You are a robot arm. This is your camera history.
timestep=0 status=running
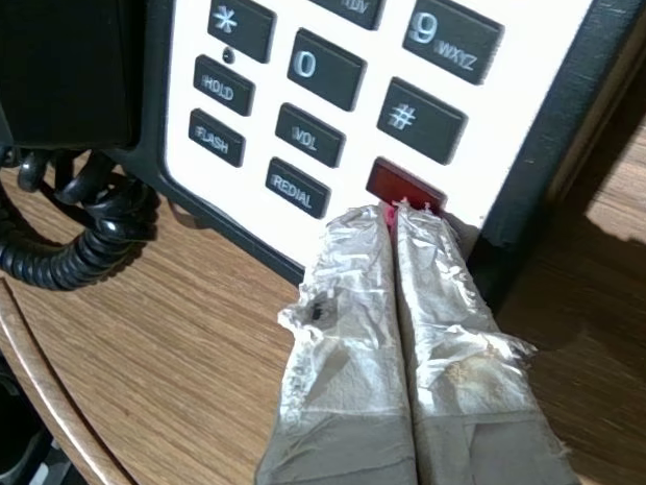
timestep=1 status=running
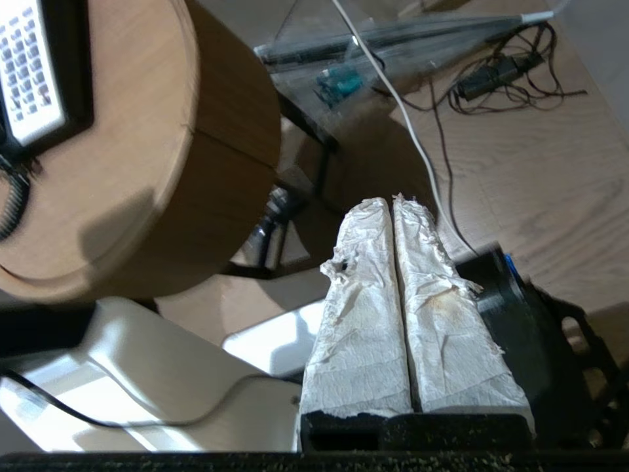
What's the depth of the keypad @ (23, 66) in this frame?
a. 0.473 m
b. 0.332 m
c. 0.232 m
a
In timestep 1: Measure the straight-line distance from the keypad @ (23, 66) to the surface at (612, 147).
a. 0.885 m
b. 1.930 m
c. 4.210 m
a
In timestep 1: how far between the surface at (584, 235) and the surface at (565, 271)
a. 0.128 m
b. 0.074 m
b
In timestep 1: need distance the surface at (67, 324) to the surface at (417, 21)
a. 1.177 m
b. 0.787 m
b
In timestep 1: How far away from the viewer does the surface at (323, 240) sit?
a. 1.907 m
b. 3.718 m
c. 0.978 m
c
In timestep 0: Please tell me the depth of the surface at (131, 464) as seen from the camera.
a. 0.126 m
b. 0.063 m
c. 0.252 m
c
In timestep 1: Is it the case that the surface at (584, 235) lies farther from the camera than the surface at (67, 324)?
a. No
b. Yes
b
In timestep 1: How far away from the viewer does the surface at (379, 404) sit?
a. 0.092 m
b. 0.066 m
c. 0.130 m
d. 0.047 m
b
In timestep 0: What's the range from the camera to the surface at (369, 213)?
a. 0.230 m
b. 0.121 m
b
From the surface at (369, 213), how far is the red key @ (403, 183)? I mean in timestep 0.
0.008 m
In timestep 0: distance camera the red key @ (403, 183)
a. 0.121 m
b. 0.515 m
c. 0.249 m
a
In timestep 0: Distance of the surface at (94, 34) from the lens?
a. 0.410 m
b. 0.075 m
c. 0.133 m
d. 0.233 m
c
